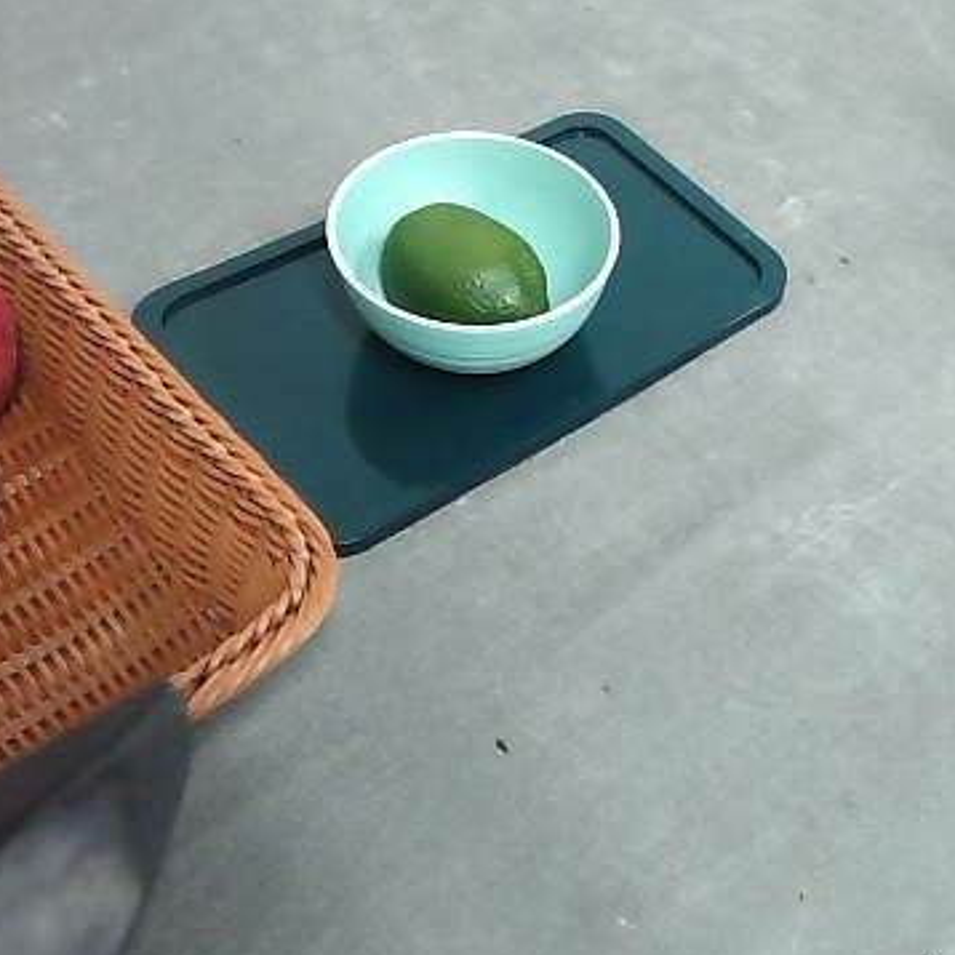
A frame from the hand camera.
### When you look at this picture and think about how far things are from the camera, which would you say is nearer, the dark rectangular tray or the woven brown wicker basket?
The woven brown wicker basket

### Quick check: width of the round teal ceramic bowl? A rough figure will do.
0.12 metres

